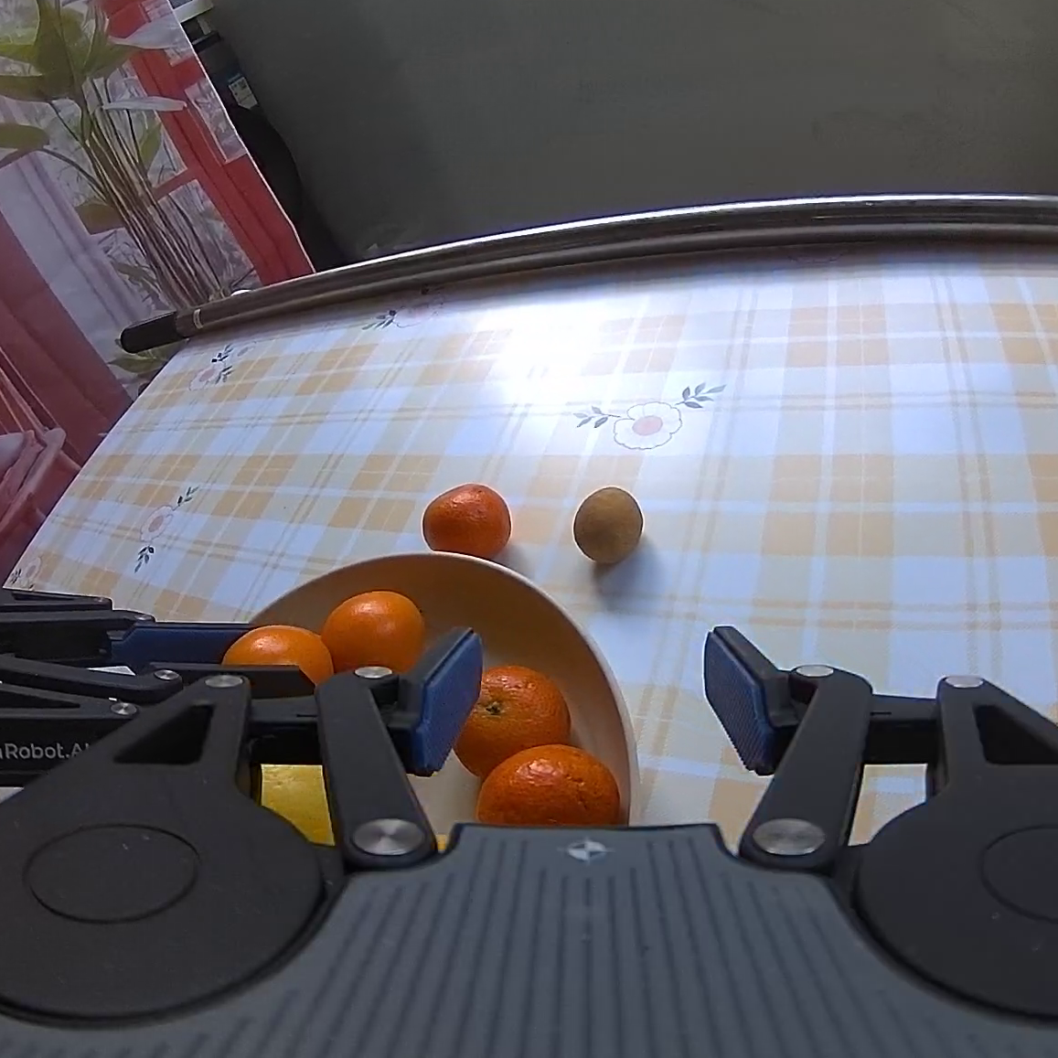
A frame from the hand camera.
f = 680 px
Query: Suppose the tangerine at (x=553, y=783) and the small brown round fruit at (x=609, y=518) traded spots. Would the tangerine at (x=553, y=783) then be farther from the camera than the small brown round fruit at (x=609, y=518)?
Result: yes
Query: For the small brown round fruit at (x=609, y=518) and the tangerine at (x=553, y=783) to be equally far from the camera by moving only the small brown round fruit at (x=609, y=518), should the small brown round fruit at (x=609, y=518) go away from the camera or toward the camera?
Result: toward the camera
